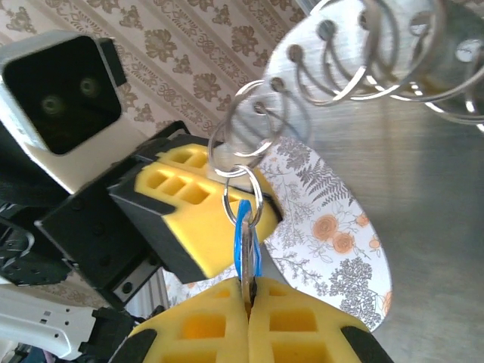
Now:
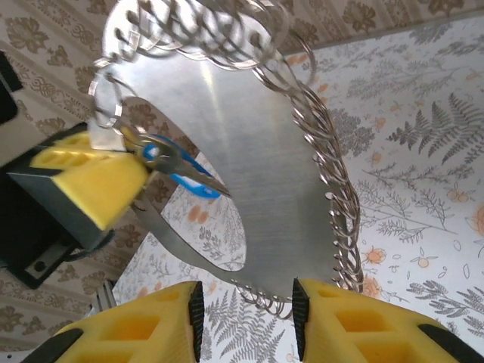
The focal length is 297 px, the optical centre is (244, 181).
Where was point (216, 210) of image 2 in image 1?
hidden
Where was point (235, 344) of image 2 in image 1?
hidden
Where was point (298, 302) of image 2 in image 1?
on the gripper
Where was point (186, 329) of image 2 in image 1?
on the gripper
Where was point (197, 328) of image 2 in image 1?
on the gripper
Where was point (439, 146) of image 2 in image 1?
out of view
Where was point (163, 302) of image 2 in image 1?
on the gripper
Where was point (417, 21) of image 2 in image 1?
out of view
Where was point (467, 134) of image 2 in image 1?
out of view
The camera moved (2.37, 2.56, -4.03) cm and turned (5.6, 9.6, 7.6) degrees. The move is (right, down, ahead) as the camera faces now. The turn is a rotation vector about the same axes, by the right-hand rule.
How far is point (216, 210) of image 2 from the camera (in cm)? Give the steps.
Same point in image 1: hidden, so can't triangulate
Estimated depth ≈ 58.2 cm
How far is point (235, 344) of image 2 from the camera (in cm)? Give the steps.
Same point in image 1: hidden, so can't triangulate
Estimated depth ≈ 39.2 cm
